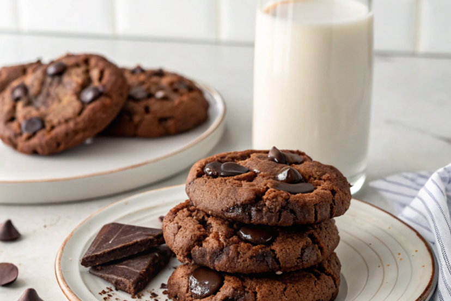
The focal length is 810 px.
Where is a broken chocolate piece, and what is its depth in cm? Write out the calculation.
Location: (120, 243)
Edge pixels: (84, 254), (162, 230)
Size in pixels = √((162 - 84)² + (254 - 230)²) = 82 px
True size ≈ 3.6 cm
Distance from the camera = focal length × true size / size in pixels = 810 × 3.6 / 82 = 35.6 cm
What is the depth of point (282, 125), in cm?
43.0
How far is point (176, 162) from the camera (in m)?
0.466
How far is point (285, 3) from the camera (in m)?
0.419
